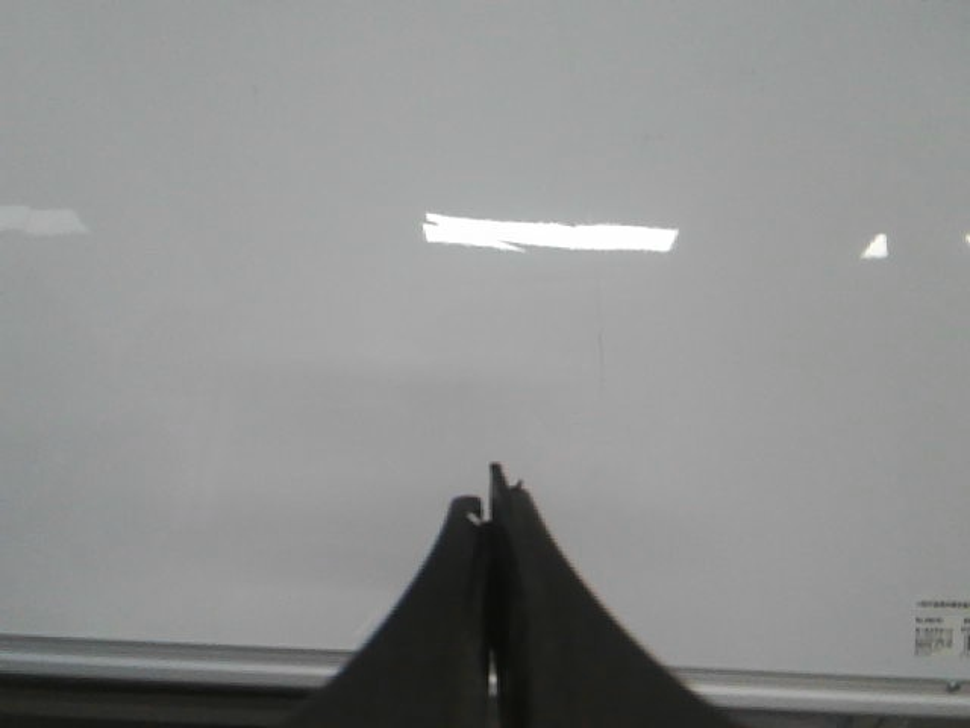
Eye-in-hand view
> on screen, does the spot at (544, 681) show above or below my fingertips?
Below.
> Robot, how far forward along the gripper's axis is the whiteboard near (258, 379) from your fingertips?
225 mm.
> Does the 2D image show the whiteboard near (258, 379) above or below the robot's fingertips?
Above.
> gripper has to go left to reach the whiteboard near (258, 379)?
Yes.
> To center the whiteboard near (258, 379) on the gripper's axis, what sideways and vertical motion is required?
109 mm left, 67 mm down.
